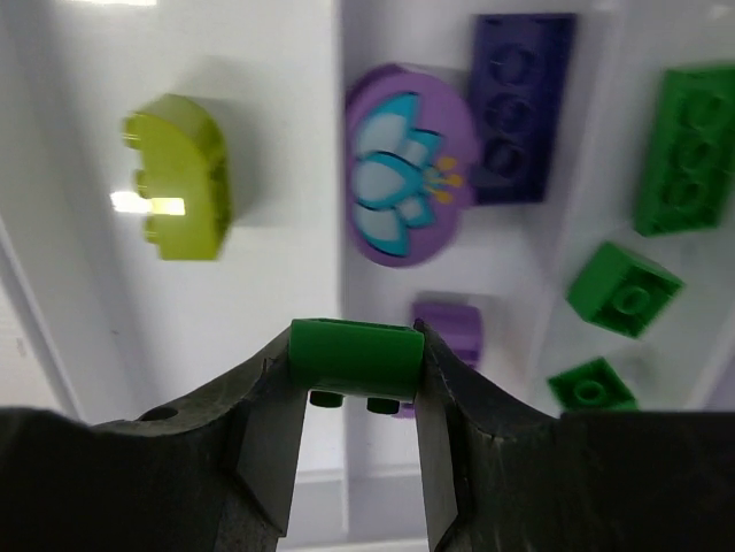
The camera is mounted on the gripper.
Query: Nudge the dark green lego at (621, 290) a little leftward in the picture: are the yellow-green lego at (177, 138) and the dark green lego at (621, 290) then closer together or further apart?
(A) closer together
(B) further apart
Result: (A)
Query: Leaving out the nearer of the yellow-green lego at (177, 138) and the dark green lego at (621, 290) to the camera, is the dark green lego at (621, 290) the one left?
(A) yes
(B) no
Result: (A)
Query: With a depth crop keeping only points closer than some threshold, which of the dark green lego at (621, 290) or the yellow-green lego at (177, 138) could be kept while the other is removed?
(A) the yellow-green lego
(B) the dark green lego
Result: (A)
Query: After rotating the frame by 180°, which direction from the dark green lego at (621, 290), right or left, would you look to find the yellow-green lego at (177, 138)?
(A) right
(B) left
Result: (A)
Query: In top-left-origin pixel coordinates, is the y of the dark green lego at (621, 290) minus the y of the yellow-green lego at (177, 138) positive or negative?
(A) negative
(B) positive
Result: (B)
